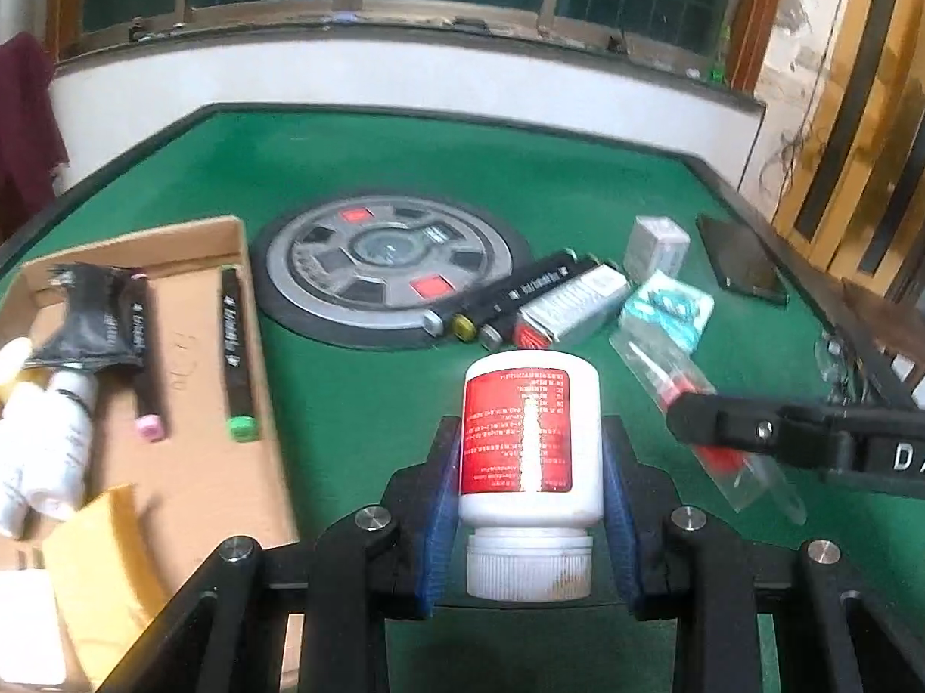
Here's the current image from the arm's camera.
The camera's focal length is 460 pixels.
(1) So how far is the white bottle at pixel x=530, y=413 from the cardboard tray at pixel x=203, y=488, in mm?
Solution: Around 166 millimetres, point to point.
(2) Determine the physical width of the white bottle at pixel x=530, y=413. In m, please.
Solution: It's about 0.033 metres across.
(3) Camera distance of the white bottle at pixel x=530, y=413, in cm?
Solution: Close to 10.5 centimetres.
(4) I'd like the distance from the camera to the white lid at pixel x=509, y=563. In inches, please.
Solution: Its depth is about 3.6 inches.
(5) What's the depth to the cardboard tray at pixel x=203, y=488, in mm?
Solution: It's 160 millimetres away.
